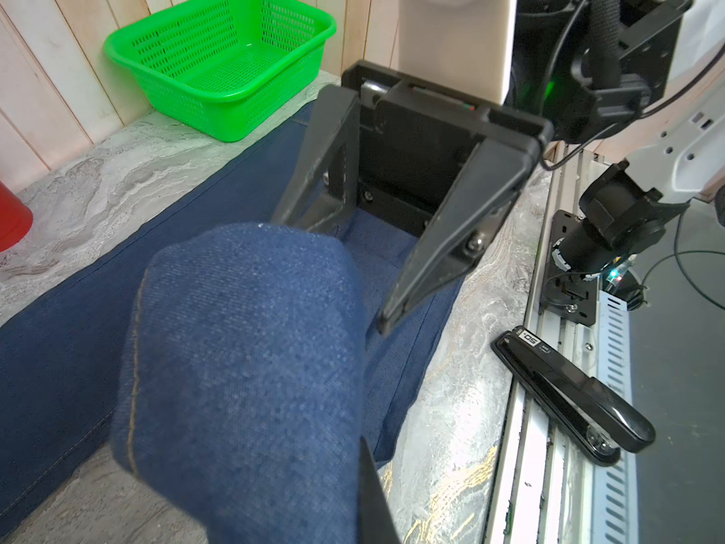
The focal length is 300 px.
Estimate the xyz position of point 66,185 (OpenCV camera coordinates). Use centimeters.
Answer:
(-43.9, -12.0, 43.0)

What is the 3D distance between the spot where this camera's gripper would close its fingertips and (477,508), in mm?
287

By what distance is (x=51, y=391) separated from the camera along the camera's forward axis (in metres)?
0.289

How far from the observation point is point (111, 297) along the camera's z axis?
35.0 centimetres

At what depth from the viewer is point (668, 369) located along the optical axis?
41.0 centimetres

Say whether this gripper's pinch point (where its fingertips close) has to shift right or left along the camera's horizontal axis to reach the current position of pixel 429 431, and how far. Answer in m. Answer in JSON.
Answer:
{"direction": "right", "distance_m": 0.077}

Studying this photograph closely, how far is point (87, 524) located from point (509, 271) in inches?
21.42

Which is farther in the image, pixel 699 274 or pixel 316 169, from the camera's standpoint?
pixel 699 274

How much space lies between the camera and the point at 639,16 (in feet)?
0.640

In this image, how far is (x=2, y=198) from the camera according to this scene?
1.147 ft

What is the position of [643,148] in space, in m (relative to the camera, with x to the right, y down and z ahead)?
(0.299, -0.123, 0.347)

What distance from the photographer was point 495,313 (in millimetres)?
420

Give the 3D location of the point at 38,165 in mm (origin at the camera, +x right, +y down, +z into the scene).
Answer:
(-505, -155, 449)

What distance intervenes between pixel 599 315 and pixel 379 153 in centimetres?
43.9

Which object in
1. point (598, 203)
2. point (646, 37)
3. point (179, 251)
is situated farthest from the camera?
point (598, 203)

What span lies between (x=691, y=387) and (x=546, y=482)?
9.66 inches

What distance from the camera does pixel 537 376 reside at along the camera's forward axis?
36.0 cm

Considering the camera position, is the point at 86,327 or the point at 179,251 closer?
the point at 179,251

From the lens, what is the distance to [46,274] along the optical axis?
1.164 ft

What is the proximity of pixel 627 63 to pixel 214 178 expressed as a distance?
1.591 feet

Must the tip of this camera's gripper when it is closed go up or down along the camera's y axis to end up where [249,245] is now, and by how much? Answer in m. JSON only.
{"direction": "up", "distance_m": 0.061}

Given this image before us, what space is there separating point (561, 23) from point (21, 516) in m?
0.509

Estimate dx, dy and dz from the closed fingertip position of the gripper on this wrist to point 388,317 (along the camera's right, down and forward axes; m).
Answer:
(0.015, -0.037, 0.021)

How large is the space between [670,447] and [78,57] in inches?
36.61

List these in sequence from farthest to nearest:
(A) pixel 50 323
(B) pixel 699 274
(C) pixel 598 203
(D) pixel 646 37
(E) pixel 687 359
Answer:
(B) pixel 699 274 > (E) pixel 687 359 > (C) pixel 598 203 > (A) pixel 50 323 > (D) pixel 646 37

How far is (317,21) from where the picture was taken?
0.628m

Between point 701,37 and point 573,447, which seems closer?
point 701,37
